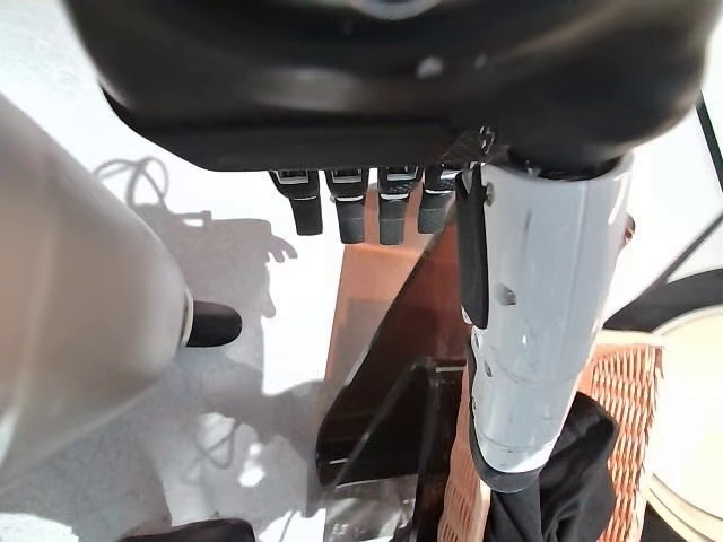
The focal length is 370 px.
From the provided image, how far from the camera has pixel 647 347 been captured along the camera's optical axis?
1.189 ft

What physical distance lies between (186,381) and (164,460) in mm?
100

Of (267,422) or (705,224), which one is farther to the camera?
(705,224)

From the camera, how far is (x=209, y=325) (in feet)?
1.554

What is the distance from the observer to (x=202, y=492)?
487mm

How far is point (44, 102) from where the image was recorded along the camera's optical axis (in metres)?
0.454

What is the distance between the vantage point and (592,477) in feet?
0.845

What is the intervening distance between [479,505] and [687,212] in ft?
4.492

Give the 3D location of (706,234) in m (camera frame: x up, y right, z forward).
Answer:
(0.103, 1.079, 1.172)

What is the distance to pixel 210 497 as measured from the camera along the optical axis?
1.608ft

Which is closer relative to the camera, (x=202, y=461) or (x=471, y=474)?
(x=471, y=474)

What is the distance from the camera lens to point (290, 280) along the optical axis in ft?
1.848

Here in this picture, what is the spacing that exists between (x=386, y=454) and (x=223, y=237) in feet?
1.202

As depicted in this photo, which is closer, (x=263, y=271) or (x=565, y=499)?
(x=565, y=499)

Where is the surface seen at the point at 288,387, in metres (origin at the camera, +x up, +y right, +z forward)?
(-0.182, -0.125, 0.547)

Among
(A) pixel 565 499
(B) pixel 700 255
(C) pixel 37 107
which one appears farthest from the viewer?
(B) pixel 700 255

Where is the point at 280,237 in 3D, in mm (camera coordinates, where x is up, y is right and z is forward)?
(44, -141, 563)

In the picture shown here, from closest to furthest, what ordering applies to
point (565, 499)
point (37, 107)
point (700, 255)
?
point (565, 499) → point (37, 107) → point (700, 255)

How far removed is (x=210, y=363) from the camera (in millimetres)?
505

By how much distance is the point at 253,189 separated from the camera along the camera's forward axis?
21.74 inches

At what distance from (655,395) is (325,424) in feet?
1.320

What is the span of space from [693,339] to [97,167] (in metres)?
0.760

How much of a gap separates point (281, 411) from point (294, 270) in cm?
21.0
